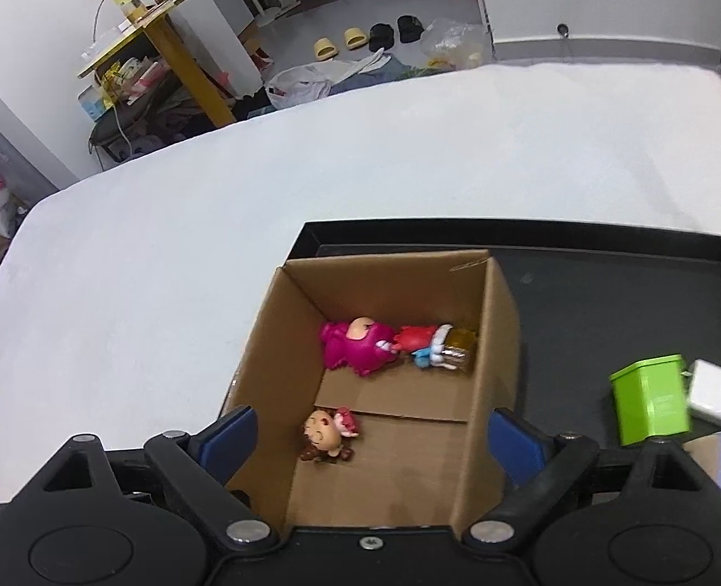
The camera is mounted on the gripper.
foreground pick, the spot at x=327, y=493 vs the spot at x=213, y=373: spot at x=327, y=493
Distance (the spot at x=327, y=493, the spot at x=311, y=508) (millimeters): 18
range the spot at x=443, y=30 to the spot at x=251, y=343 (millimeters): 1312
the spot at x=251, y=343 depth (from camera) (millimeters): 269
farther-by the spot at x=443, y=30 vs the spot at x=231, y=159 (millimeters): 541
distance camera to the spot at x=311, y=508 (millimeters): 276
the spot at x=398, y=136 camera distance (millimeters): 491
